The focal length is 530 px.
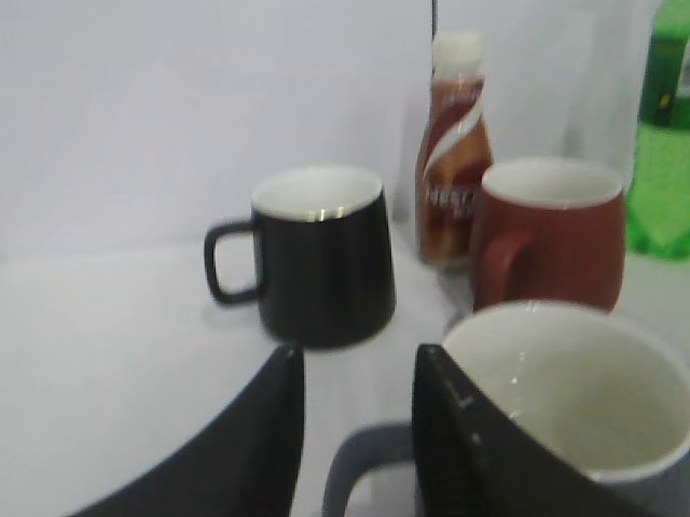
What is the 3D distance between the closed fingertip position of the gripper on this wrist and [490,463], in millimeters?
50

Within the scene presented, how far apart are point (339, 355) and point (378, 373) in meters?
0.028

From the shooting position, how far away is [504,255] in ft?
0.903

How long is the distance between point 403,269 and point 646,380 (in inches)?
9.05

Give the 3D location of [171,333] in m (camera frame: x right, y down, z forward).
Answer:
(-0.111, 0.060, 0.341)

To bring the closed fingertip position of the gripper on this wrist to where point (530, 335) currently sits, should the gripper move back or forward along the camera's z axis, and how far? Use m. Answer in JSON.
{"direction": "forward", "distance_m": 0.074}

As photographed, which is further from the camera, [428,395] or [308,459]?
[308,459]

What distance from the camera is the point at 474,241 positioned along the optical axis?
1.068 feet

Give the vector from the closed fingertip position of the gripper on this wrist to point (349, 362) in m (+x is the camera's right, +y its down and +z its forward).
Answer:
(0.000, 0.034, 0.180)

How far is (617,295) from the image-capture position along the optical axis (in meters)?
0.309

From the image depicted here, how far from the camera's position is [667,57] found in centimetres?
33.8

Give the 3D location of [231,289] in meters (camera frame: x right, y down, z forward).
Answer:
(-0.083, 0.036, 0.388)

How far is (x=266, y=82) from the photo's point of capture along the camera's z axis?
1.389ft

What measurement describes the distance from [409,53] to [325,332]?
0.244 m

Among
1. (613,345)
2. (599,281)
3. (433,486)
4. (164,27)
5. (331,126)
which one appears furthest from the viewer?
(331,126)

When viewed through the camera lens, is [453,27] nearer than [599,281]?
No

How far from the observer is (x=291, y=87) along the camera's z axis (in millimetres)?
427

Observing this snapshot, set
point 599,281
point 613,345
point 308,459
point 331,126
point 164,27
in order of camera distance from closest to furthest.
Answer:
1. point 613,345
2. point 308,459
3. point 599,281
4. point 164,27
5. point 331,126

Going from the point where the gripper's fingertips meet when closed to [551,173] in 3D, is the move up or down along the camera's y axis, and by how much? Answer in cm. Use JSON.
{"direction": "up", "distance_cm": 7.8}

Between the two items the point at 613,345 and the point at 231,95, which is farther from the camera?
the point at 231,95

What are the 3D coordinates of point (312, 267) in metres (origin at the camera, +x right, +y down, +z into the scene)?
(-0.018, 0.015, 0.293)

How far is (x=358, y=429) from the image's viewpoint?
0.254m

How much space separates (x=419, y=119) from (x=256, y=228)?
208 millimetres

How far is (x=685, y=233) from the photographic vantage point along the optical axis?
380 millimetres

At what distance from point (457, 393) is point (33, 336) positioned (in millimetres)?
342

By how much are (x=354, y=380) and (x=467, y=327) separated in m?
0.110

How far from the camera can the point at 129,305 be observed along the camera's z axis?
1.239 feet
